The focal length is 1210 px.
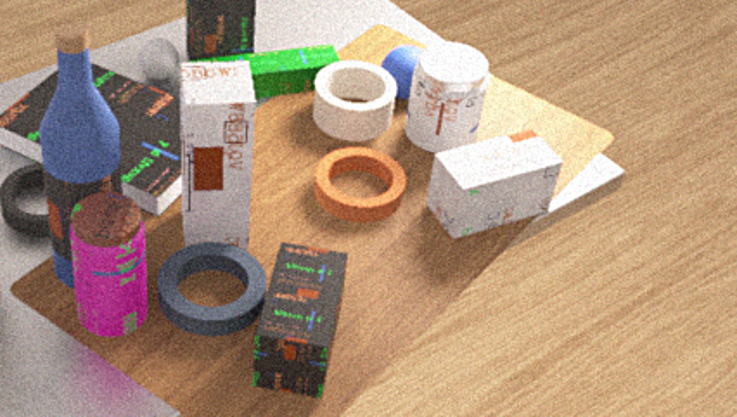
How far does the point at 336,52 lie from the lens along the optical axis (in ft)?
5.057

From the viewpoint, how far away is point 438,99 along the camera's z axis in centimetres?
141.4

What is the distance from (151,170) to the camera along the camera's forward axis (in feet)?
4.440

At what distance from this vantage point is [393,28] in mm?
1664

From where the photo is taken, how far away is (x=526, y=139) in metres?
1.390

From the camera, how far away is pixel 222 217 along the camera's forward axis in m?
1.278

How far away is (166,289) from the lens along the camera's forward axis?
1.231 metres

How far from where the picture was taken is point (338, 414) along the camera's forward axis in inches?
45.91

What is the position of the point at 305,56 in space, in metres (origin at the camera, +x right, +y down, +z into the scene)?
(-0.080, -0.191, 1.529)

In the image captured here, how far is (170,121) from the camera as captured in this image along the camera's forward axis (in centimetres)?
142.0

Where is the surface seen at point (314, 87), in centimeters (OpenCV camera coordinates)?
(-6.9, -15.3, 153.7)

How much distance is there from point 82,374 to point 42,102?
399mm

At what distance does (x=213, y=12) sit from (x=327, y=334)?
51.0 centimetres

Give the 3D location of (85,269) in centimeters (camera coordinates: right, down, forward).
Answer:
(-27.0, 5.8, 114.1)

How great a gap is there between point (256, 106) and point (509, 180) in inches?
13.77
